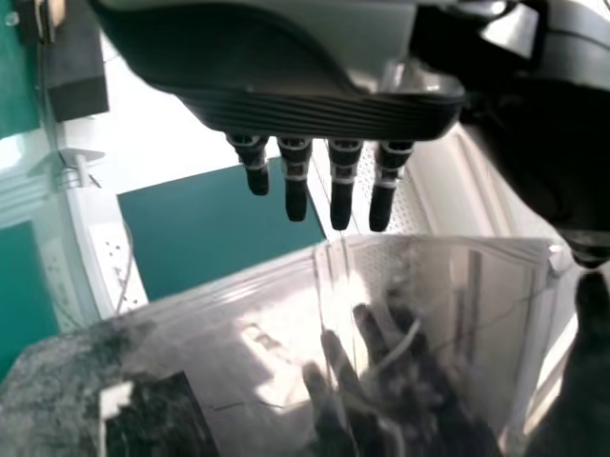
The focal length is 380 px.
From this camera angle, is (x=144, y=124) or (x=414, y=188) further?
(x=414, y=188)

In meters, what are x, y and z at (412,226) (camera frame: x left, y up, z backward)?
(-0.291, -0.017, -1.059)

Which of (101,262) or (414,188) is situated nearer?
(101,262)

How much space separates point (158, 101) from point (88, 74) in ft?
1.11

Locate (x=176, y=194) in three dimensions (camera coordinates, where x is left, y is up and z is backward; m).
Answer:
(0.295, 0.056, -0.776)

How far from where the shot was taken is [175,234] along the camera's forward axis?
75.0cm

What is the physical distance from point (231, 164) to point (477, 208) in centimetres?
64.9

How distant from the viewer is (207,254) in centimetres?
76.8

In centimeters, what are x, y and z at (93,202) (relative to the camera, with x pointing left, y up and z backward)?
(41.3, 3.4, -63.0)

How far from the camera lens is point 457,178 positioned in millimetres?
975

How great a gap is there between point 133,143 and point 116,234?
9.01 inches

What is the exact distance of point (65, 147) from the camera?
0.60 m

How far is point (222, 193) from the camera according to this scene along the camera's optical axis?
0.82 metres

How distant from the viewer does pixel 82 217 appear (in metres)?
0.59

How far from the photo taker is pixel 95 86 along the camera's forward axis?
1.651 feet

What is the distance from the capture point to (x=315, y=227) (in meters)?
0.91

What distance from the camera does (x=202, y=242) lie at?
0.77m

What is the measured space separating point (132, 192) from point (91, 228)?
0.15 metres

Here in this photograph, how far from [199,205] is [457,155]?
67.0 centimetres

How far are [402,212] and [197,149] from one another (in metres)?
0.59
